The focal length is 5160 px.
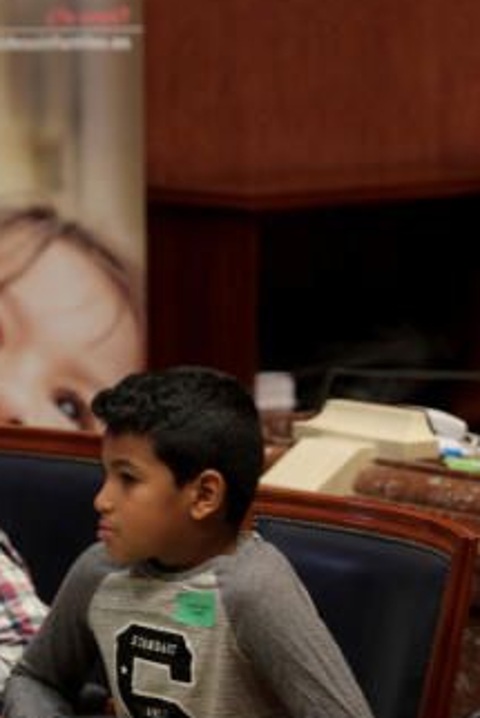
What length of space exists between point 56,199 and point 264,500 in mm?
5500

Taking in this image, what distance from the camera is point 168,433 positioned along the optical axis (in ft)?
18.3

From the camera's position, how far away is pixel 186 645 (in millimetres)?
5524

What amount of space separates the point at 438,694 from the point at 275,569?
22 cm

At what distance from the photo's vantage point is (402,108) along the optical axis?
14.5 metres

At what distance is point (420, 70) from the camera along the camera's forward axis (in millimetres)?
14507

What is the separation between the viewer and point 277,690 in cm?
538

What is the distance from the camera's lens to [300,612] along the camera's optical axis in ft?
17.7

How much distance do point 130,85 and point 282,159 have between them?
2.46 metres

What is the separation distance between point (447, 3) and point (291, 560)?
873 cm

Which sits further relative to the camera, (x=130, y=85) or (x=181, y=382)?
(x=130, y=85)

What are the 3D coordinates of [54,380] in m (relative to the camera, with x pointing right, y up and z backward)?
(-0.41, -0.05, -11.47)

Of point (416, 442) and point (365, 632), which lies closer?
point (365, 632)

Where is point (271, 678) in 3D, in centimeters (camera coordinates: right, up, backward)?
(3, -33, -539)

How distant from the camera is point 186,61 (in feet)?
45.2

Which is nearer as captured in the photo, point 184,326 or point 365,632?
point 365,632

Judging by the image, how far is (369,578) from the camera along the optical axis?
5.67 m

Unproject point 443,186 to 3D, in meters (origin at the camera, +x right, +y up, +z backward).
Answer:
(0.53, 0.45, -13.34)

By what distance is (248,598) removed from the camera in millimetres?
5427

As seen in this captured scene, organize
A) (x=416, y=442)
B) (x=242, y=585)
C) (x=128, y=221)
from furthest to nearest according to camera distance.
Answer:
(x=128, y=221) > (x=416, y=442) > (x=242, y=585)

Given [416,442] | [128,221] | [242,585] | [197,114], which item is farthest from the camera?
[197,114]

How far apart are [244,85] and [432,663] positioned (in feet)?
27.9

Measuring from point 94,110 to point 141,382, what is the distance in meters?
5.94
